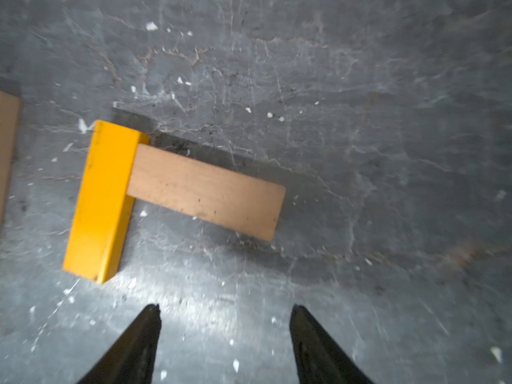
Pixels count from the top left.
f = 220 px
Longest visible extent of the yellow block at [103, 210]? (in m) Reply in plain English.
Answer:
It's 0.090 m long.
What is the distance between the camera and the yellow block at [103, 210]? (in m) Reply in plain English.
Answer:
0.132 m, roughly.
